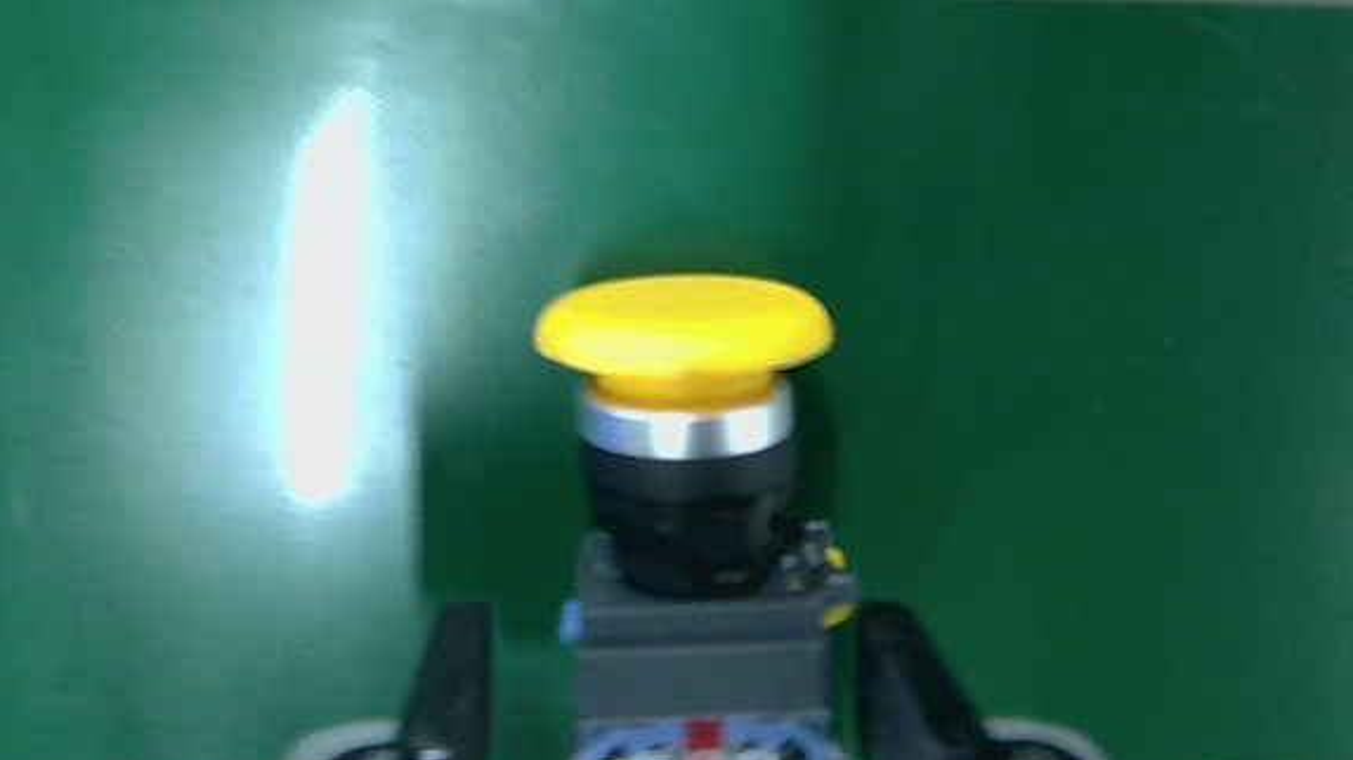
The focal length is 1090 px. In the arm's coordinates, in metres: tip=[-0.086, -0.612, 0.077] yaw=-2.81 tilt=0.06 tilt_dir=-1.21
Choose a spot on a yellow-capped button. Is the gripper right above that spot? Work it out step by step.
Yellow-capped button: at (683, 343)
Going straight down, the gripper lands at: (688, 659)
Offset right in the picture ≈ 0.000 m
Offset up in the picture ≈ 0.048 m
Picture right, in the arm's axes = (cos(yaw), sin(yaw)) = (cos(-2.81), sin(-2.81)) = (-0.946, -0.326)
Picture up, in the arm's axes = (-sin(yaw), cos(yaw)) = (0.326, -0.946)
Move = offset right × picture right + offset up × picture up = 0.000 × (-0.946, -0.326) + 0.048 × (0.326, -0.946) = (0.016, -0.045) m
New position = tip + move = (-0.086, -0.612) + (0.016, -0.045) = (-0.070, -0.657) m
Length of the move = √(0.016² + (-0.045)²) = 0.048 m
Lined up (within 0.02 m)? 0.048 ≥ 0.02, so no
